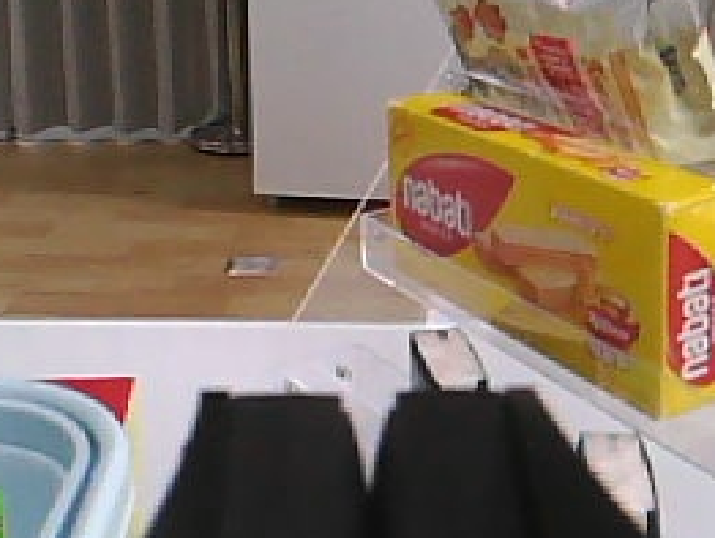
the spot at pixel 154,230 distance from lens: 345.8cm
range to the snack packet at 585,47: 57.2cm
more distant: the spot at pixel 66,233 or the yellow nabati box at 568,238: The spot at pixel 66,233
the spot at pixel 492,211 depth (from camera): 60.2cm
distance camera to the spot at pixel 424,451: 10.9cm
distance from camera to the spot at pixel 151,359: 94.3cm
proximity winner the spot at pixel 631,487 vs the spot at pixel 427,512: The spot at pixel 427,512
